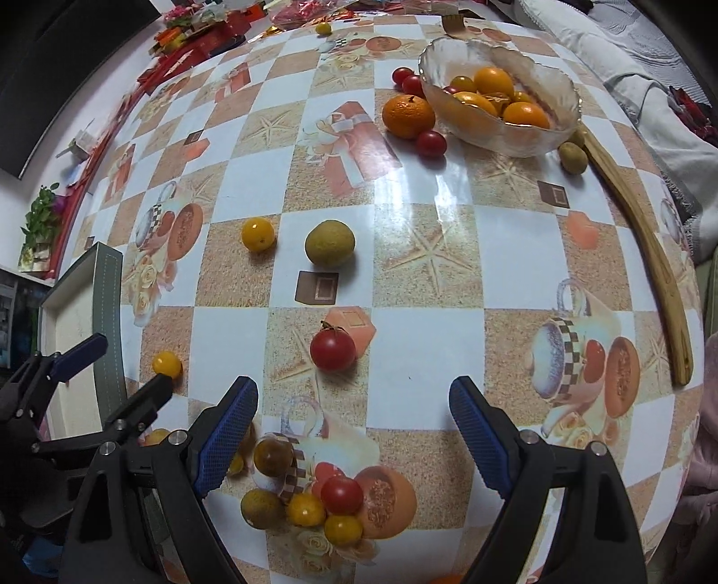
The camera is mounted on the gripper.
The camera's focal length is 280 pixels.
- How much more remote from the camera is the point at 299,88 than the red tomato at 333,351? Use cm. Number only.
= 7.7
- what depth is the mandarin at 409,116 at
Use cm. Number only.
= 14.8
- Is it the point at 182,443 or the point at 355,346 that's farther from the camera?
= point at 355,346
